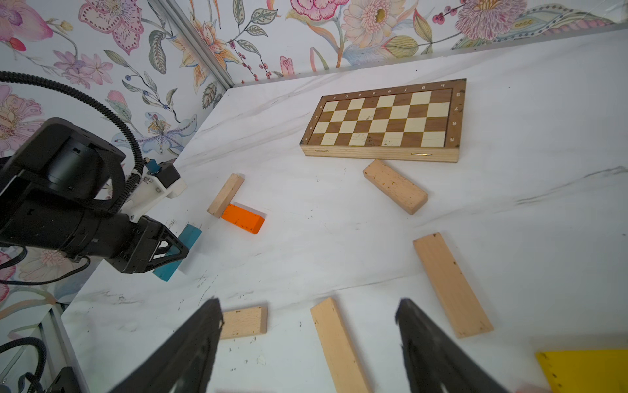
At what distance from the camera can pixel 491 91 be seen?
1.064 feet

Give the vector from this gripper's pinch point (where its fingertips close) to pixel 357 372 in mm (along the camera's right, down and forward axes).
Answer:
(49, 115, 117)

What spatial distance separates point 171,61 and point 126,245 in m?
0.567

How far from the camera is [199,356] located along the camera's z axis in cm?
7.8

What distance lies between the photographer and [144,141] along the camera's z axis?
619 mm

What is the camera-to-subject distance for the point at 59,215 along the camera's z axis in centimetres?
22.6

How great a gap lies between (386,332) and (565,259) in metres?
0.176

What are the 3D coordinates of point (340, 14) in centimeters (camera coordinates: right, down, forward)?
(7.3, -34.4, 46.6)

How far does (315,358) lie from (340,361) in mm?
37

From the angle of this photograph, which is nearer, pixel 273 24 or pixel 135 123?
pixel 273 24

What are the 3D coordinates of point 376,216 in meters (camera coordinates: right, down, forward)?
(0.096, 0.036, 0.299)

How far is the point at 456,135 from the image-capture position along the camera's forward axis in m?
0.279

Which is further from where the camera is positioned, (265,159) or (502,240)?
(265,159)

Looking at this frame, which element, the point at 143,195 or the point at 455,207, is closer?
the point at 455,207

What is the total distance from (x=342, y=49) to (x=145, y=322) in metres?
0.651

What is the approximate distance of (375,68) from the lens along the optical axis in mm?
470

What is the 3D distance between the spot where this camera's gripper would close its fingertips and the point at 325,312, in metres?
0.178

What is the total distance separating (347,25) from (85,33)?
0.593m

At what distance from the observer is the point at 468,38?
0.411m

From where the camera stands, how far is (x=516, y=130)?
280 millimetres

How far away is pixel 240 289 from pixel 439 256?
0.891 feet

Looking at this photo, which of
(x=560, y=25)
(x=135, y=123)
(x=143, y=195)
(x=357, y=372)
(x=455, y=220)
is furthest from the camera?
(x=135, y=123)

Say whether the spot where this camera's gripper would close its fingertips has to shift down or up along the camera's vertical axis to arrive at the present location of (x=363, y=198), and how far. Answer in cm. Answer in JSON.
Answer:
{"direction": "up", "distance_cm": 3.7}

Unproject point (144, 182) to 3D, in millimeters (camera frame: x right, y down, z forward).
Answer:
(-230, -7, 312)

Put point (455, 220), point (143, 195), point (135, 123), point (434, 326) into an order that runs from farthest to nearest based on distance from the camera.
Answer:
point (135, 123) > point (143, 195) > point (455, 220) > point (434, 326)

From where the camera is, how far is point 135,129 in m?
0.599

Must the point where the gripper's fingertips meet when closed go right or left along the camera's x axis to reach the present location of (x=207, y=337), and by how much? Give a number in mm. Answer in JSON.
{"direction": "left", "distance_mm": 38}
